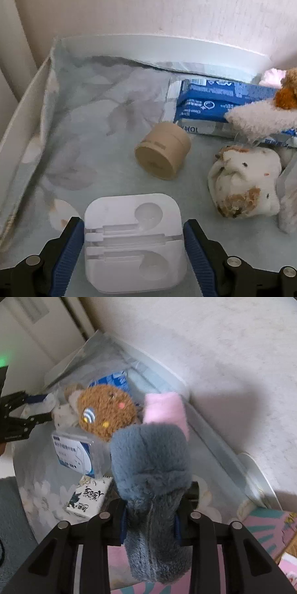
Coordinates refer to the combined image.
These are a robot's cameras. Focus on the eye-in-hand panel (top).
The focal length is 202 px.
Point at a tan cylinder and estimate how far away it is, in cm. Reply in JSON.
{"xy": [164, 154], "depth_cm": 13.2}
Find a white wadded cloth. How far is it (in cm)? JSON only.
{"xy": [245, 180], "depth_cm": 11.4}
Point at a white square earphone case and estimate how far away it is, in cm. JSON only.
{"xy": [134, 242], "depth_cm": 10.6}
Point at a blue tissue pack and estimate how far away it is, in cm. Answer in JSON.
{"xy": [212, 102], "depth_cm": 16.1}
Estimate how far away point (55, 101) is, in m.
0.169
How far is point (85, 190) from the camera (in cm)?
14.6
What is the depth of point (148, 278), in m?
0.099
